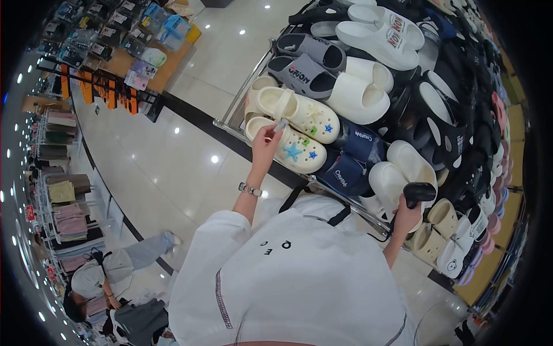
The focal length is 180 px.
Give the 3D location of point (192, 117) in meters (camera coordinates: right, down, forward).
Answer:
(-0.699, -0.534, 1.529)

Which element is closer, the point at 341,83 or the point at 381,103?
the point at 381,103

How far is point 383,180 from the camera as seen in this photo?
38.7 centimetres

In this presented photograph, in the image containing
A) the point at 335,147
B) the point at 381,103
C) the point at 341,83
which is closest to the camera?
the point at 381,103

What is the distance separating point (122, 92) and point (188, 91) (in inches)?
30.29

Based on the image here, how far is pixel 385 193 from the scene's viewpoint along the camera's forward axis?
39.3 centimetres

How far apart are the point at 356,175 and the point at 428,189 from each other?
218 mm

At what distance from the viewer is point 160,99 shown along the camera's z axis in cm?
158.1

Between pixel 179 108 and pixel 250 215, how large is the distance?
1.66m

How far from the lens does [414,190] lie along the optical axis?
0.31 metres

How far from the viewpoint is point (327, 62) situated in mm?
438

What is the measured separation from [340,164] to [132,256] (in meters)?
1.60

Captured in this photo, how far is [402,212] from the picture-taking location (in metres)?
0.33

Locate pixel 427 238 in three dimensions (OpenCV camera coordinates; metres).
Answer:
(0.518, 0.207, 0.360)

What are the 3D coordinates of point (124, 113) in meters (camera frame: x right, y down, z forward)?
(-1.770, -0.762, 1.590)

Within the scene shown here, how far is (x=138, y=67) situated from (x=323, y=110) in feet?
5.06

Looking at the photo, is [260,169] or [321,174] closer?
[260,169]

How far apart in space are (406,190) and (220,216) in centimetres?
44.3

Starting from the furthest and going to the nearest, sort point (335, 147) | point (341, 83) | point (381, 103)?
1. point (335, 147)
2. point (341, 83)
3. point (381, 103)

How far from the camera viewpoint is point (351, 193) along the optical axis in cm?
49.2

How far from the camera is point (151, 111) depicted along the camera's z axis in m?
1.62

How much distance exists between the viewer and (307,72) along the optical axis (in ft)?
1.43
